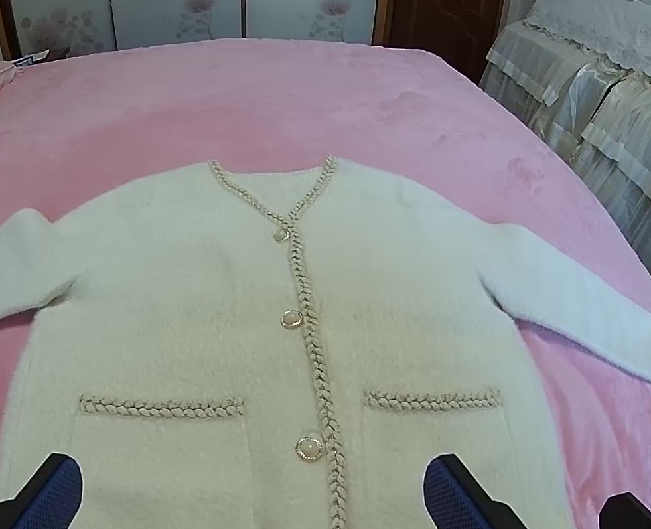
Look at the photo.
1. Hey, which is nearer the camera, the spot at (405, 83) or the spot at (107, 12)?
spot at (405, 83)
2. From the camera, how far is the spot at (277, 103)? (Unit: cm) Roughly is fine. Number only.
89
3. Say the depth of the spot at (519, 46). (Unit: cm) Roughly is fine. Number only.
167
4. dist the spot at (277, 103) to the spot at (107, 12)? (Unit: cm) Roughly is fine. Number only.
172
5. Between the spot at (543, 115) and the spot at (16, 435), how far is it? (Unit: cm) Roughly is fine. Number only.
195
